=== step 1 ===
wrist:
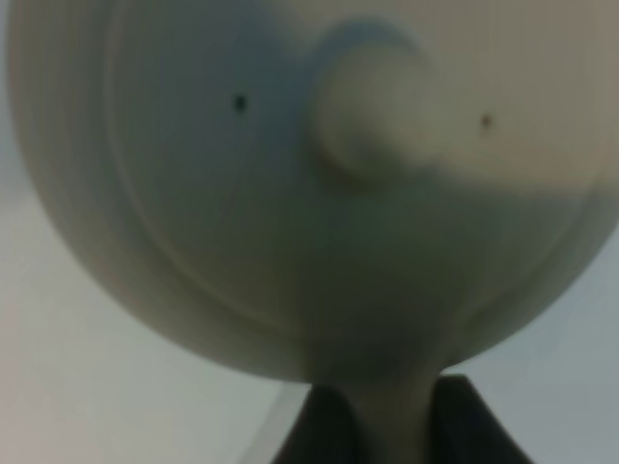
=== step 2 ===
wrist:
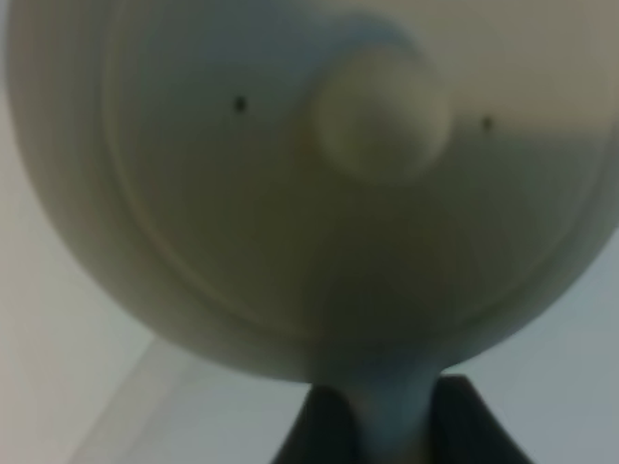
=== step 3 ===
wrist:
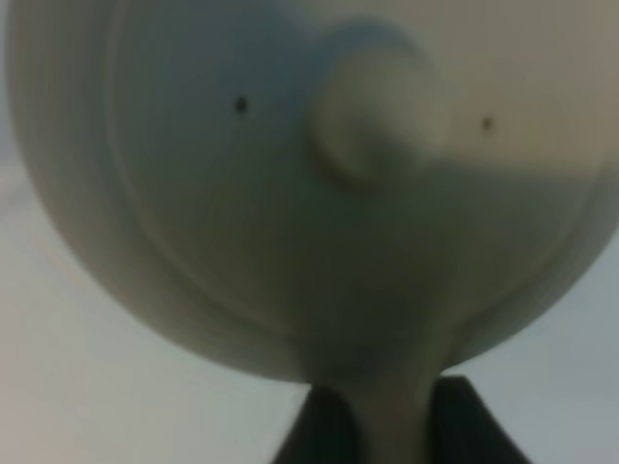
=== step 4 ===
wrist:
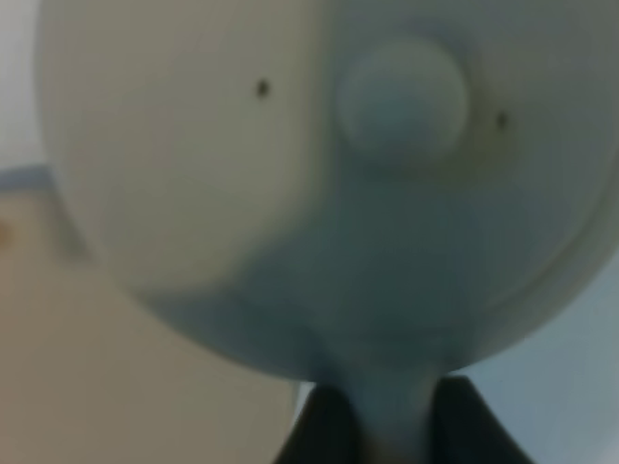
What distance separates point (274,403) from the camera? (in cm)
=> ~21.5 cm
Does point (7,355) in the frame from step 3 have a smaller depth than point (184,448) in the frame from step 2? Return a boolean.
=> true
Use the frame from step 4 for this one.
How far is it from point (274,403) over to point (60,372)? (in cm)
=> ~5.2 cm
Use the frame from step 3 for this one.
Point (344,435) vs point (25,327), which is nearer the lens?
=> point (344,435)
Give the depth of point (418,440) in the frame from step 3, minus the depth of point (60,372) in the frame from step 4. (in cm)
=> -8.6 cm
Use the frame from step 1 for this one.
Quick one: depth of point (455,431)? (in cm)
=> ~9.8 cm
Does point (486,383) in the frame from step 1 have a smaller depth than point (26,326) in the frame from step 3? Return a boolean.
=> false
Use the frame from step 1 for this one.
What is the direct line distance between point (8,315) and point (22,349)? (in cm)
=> ~1.4 cm
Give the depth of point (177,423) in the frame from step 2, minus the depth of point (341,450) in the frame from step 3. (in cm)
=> 28.0 cm
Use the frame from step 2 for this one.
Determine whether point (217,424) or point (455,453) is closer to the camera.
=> point (455,453)
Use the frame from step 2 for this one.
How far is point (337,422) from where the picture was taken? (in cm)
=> ~10.2 cm
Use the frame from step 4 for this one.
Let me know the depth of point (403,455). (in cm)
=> ~10.7 cm
